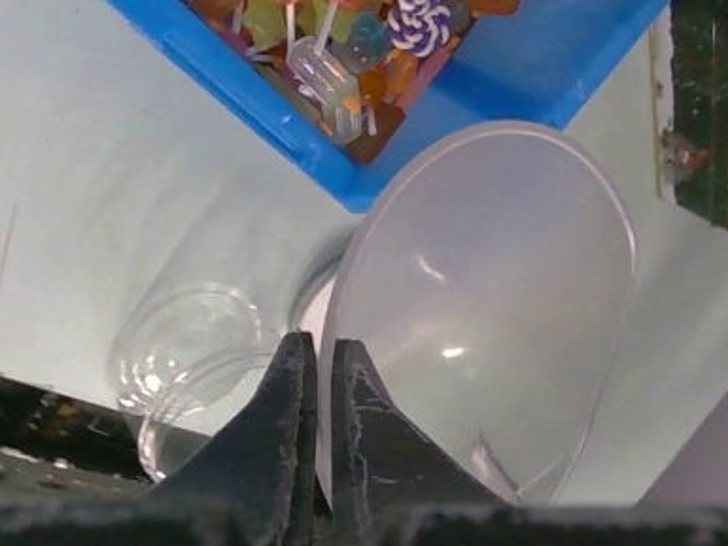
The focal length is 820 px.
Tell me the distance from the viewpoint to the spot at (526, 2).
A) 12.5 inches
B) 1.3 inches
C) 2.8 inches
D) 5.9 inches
A
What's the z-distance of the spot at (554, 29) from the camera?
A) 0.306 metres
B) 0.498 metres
A
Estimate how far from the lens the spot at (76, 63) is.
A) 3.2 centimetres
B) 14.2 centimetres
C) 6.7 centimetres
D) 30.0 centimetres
D
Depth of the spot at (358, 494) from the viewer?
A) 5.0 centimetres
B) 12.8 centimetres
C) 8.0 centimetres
C
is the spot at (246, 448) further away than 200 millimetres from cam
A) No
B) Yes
A
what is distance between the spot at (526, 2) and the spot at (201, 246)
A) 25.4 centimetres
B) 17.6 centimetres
B
